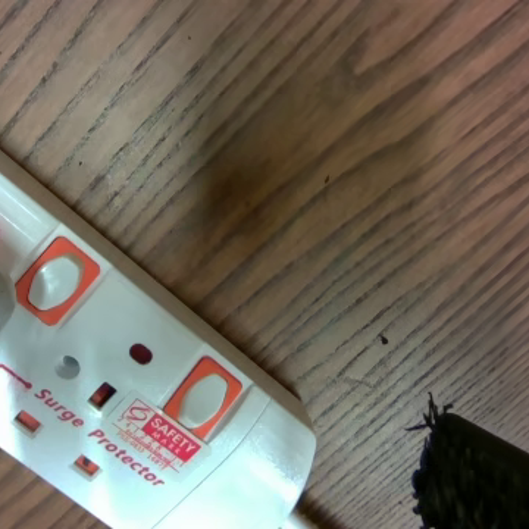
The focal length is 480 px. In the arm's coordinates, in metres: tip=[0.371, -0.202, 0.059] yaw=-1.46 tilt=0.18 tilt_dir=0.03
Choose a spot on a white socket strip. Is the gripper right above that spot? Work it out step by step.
White socket strip: pixel (125, 403)
Where the gripper would land: (196, 340)
Offset right in the picture: about -0.021 m
Offset up in the picture: about -0.018 m
Picture right, in the arm's axes = (cos(yaw), sin(yaw)) = (cos(-1.46), sin(-1.46)) = (0.111, -0.994)
Picture up, in the arm's axes = (-sin(yaw), cos(yaw)) = (0.994, 0.111)
Move = offset right * picture right + offset up * picture up = -0.021 * (0.111, -0.994) + (-0.018) * (0.994, 0.111) = (-0.020, 0.019) m
New position = tip + move = (0.371, -0.202) + (-0.020, 0.019) = (0.351, -0.183) m
Distance to move = sqrt((-0.020)^2 + 0.019^2) = 0.028 m
Lined up (within 0.02 m)? 0.028 >= 0.02, so no
